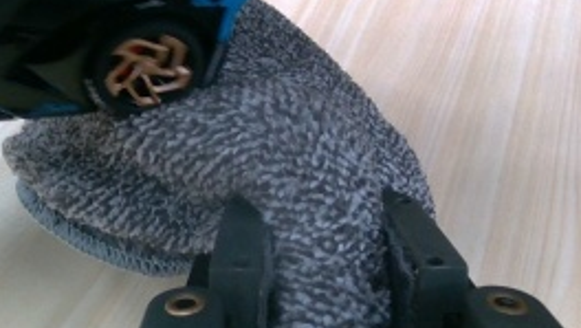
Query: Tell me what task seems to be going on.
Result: Possibly wiping a toy car with a cloth
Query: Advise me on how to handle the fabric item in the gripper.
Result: Keep a firm pinch on the bunched fabric so it doesn't slip out, and move it gently.
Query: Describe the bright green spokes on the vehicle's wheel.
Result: The spokes are bronze, not green.
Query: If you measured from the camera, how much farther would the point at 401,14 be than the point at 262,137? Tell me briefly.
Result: The front-to-back separation from the point at 262,137 back to the point at 401,14 is 180 mm.
